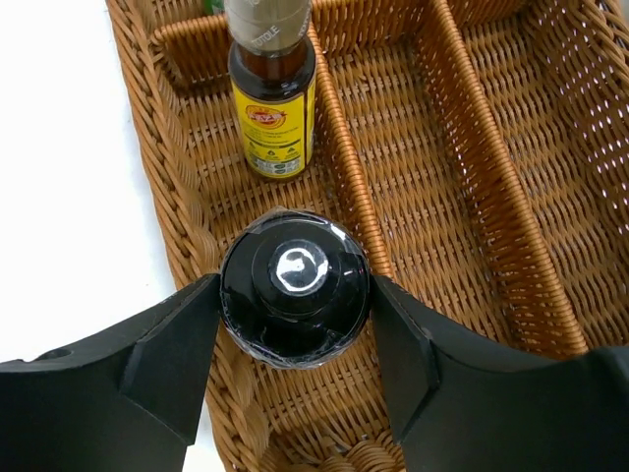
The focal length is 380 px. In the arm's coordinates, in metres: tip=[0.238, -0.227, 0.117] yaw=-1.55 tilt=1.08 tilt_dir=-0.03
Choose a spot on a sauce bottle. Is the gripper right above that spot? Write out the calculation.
Sauce bottle: pixel (271, 64)
Where the gripper would land: (295, 284)
Gap right in the image ~ -0.010 m
Gap up in the image ~ 0.080 m
Image right, in the arm's axes = (cos(yaw), sin(yaw)) = (cos(-1.55), sin(-1.55)) = (0.021, -1.000)
Image up, in the arm's axes = (-sin(yaw), cos(yaw)) = (1.000, 0.021)
Move = gap right * image right + gap up * image up = -0.010 * (0.021, -1.000) + 0.080 * (1.000, 0.021) = (0.080, 0.012) m
Target = tip + move = (0.238, -0.227) + (0.080, 0.012) = (0.318, -0.215) m
Length of the move = sqrt(0.080**2 + 0.012**2) = 0.081 m
Lined up (within 0.02 m)? 0.081 >= 0.02, so no
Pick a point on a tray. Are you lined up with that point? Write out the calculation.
Tray: pixel (433, 162)
Where the gripper would land: (295, 284)
Gap right in the image ~ 0.101 m
Gap up in the image ~ 0.092 m
Image right, in the arm's axes = (cos(yaw), sin(yaw)) = (cos(-1.55), sin(-1.55)) = (0.021, -1.000)
Image up, in the arm's axes = (-sin(yaw), cos(yaw)) = (1.000, 0.021)
Move = gap right * image right + gap up * image up = 0.101 * (0.021, -1.000) + 0.092 * (1.000, 0.021) = (0.094, -0.099) m
Target = tip + move = (0.238, -0.227) + (0.094, -0.099) = (0.332, -0.326) m
Length of the move = sqrt(0.094**2 + (-0.099)**2) = 0.137 m
Lined up (within 0.02 m)? 0.137 >= 0.02, so no
